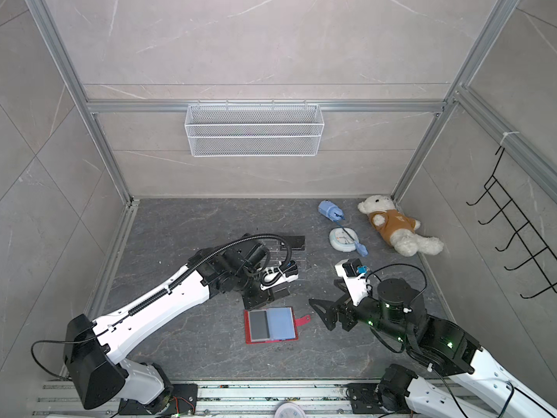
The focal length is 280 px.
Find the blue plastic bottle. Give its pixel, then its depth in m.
(328, 208), 1.115 m
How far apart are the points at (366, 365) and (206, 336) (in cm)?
47.5
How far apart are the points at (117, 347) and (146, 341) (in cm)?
49.2
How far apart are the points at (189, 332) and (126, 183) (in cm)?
71.3
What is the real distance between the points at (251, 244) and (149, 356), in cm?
52.8
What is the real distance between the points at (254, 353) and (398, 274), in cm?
57.7
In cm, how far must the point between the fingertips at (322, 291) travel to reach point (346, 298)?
9.5
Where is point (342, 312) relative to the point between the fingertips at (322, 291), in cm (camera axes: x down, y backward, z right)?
1.9, 10.1, 1.5
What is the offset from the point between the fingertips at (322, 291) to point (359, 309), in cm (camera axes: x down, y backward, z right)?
1.4, 10.2, 5.1
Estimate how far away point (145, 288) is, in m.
0.962
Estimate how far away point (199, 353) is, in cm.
82.7
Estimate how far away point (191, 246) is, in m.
1.070
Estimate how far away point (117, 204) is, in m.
1.219
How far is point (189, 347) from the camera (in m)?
0.838
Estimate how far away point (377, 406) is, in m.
0.737
